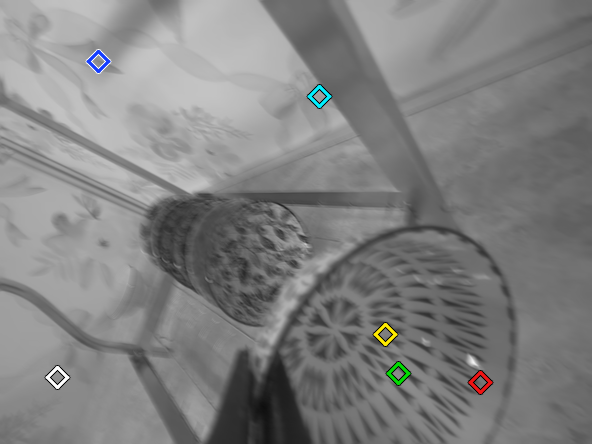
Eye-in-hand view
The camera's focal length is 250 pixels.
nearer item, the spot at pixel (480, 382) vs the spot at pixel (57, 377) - the spot at pixel (480, 382)
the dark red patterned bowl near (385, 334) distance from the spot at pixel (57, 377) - 85.6cm
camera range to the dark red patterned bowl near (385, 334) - 13.4cm
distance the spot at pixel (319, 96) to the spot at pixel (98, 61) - 33.3cm
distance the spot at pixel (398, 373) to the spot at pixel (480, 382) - 3.3cm
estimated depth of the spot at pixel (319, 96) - 36.0cm
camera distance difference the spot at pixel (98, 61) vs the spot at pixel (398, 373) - 20.3cm
